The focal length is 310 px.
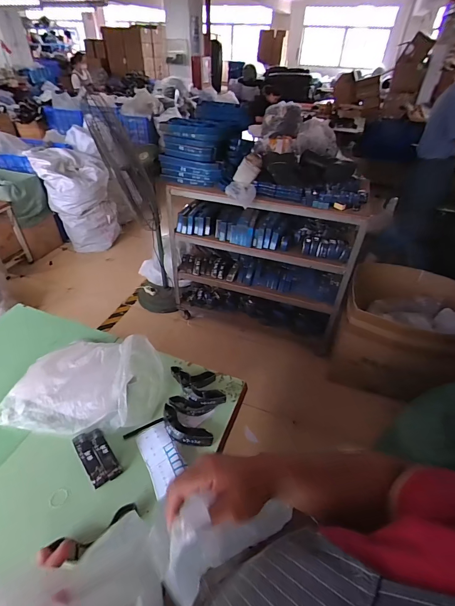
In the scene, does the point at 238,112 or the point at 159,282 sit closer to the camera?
the point at 238,112

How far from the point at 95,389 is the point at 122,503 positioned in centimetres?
31.8

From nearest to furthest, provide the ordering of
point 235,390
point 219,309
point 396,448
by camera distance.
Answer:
point 235,390 < point 396,448 < point 219,309

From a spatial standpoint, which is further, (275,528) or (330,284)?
(330,284)

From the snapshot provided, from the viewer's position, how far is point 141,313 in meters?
2.451

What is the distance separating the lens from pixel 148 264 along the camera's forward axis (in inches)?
100.48

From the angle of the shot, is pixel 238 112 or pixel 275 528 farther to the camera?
pixel 238 112

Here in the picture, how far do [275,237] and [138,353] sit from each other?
101.0cm

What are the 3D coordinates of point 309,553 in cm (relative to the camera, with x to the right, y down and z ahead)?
(7.0, 21.5, 26.5)

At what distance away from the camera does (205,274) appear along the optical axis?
6.941ft

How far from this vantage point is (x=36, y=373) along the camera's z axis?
979 mm

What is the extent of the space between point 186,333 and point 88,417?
5.172ft

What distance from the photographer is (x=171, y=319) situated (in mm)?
2451

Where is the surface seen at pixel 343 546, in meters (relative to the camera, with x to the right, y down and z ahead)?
(0.097, 0.204, 0.258)

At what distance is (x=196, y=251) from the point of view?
2.285 metres

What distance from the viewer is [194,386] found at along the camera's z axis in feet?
3.276

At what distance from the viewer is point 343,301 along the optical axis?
1.665m

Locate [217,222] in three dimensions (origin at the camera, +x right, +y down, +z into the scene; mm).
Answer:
(-61, -481, 1835)

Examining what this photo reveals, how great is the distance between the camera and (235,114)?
1587 mm

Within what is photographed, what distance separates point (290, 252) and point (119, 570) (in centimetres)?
158.2

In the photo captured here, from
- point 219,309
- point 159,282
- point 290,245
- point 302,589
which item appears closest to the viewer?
point 302,589

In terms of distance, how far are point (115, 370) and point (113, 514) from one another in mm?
372

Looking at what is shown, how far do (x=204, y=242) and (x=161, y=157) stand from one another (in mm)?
531
